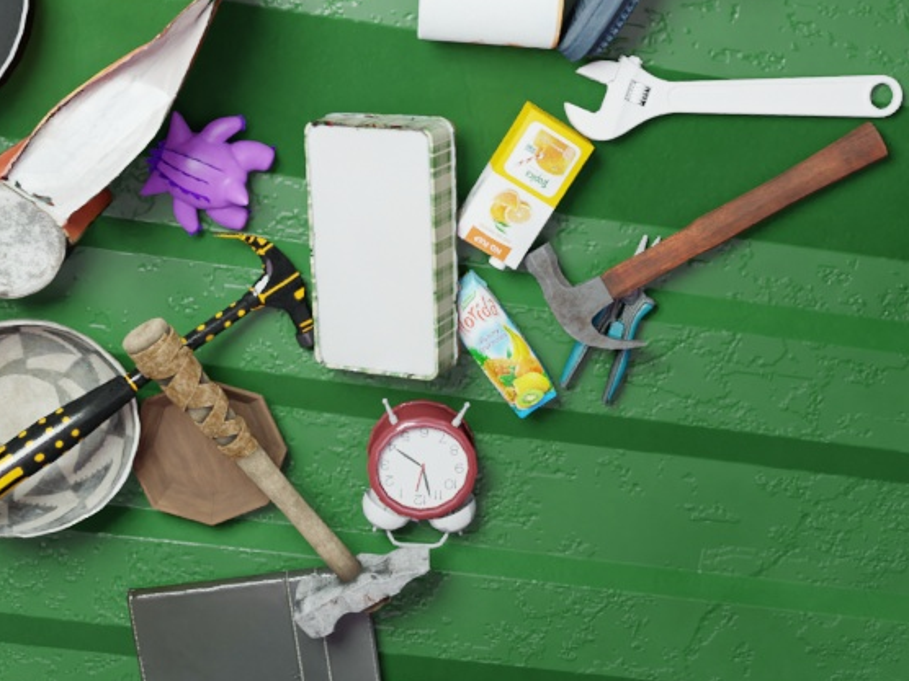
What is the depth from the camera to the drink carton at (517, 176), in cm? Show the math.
Edges: (561, 122), (480, 250)
Physical size across the line of sight ≈ 12.1 cm
Size in the image = √((561 − 480)² + (250 − 122)²) = 151 px
Focal length ≈ 1500 px
Distance = focal length × physical size ÷ size in the image = 1500 × 12.1 ÷ 151 = 120.2 cm
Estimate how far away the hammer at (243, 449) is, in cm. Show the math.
Edges: (146, 320), (335, 626)
Physical size across the line of sight ≈ 28.8 cm
Size in the image = √((335 − 146)² + (626 − 320)²) = 360 px
Distance = focal length × physical size ÷ size in the image = 1500 × 28.8 ÷ 360 = 120.0 cm
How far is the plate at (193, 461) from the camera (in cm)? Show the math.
Edges: (136, 456), (287, 456)
Physical size across the line of sight ≈ 12.7 cm
Size in the image = 287 − 136 = 151 px
Distance = focal length × physical size ÷ size in the image = 1500 × 12.7 ÷ 151 = 126.2 cm
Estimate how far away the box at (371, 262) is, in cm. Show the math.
Edges: (379, 113), (382, 376)
Physical size across the line of sight ≈ 20.8 cm
Size in the image = √((382 − 379)² + (376 − 113)²) = 263 px
Distance = focal length × physical size ÷ size in the image = 1500 × 20.8 ÷ 263 = 118.6 cm
